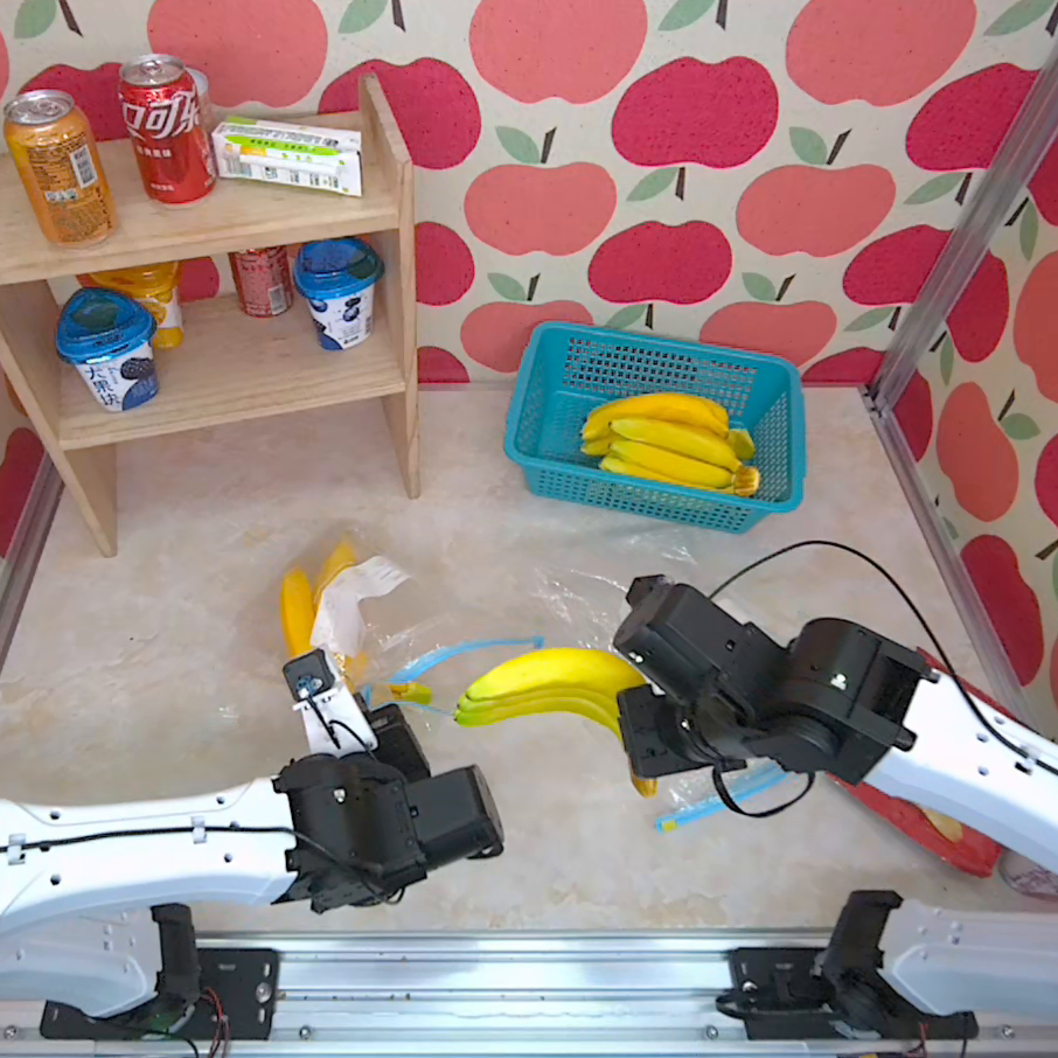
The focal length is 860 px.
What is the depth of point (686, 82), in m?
0.949
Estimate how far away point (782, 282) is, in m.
1.139
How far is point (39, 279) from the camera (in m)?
0.738
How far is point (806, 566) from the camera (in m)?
1.047
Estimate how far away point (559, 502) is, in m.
1.090
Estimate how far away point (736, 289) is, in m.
1.149
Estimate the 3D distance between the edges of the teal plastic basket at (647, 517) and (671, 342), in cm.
26.0
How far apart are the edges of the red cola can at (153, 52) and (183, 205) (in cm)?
12.6
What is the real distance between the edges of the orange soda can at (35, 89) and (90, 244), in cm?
12.4
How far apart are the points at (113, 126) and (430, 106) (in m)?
0.380
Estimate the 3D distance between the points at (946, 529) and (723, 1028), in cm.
70.6
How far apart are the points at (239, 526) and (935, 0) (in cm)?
96.2
